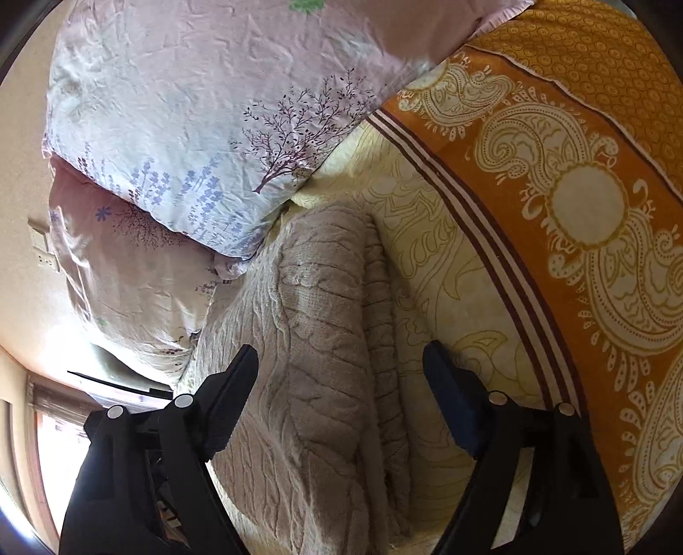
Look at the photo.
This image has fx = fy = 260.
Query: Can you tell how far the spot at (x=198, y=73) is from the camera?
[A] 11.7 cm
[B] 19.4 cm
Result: [A]
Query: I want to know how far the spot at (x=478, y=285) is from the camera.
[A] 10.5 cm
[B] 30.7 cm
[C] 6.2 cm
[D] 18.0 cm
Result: [A]
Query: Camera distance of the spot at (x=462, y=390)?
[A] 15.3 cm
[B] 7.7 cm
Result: [B]
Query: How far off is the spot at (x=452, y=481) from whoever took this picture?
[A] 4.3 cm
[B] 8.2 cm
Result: [B]
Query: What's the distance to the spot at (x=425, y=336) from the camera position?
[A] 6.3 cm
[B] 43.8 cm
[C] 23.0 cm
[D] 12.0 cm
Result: [D]
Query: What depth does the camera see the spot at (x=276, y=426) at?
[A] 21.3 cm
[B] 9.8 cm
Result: [B]
